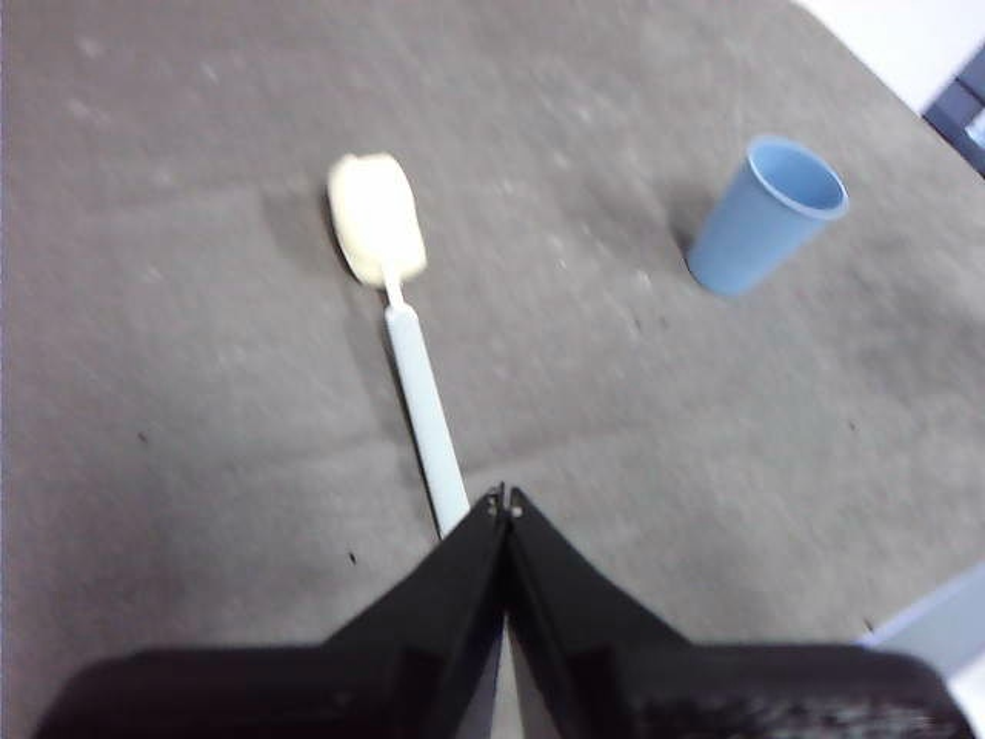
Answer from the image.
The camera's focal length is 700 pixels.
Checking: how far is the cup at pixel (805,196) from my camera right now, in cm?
Around 53.2 centimeters
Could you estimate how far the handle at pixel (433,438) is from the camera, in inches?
Around 15.6 inches
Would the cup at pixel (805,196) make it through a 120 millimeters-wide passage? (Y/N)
Y
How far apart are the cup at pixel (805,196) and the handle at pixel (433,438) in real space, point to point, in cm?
Around 34.6 centimeters
